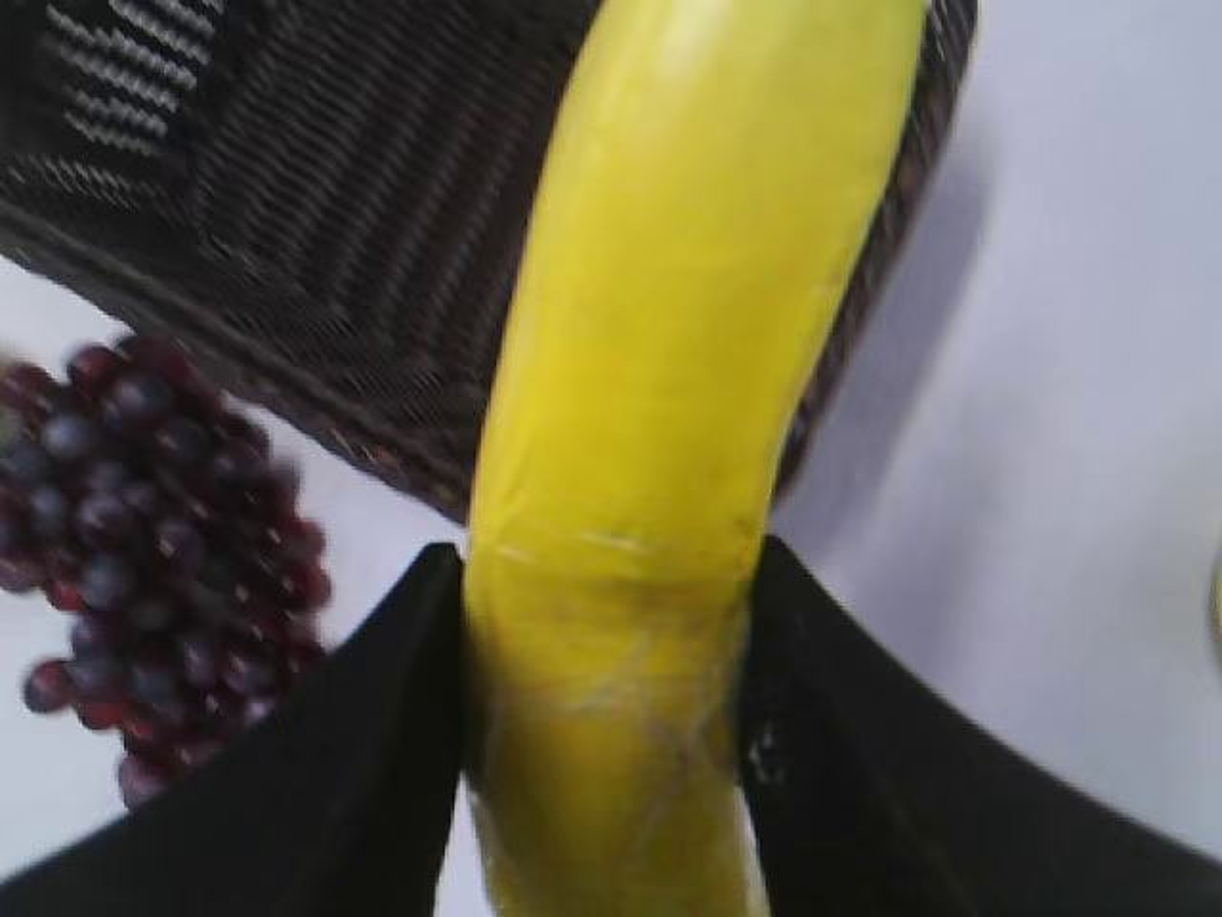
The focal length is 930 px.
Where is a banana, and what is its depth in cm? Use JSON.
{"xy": [728, 138], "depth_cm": 8.2}
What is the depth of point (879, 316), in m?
0.31
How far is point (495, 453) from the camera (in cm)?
9.5
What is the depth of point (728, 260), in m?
0.09
